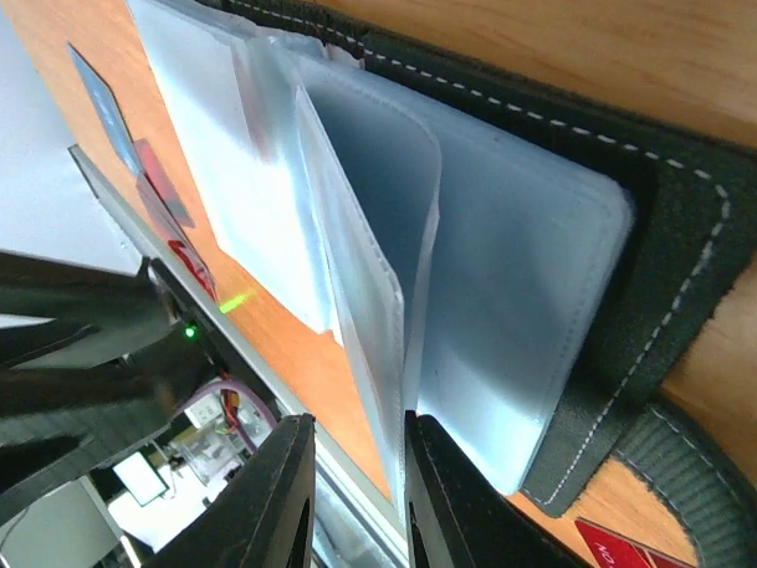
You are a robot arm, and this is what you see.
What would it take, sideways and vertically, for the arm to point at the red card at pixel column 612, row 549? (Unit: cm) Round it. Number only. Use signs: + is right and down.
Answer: 6, 3
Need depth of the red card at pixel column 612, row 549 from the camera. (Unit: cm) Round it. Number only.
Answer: 11
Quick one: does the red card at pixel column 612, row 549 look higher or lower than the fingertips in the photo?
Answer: lower
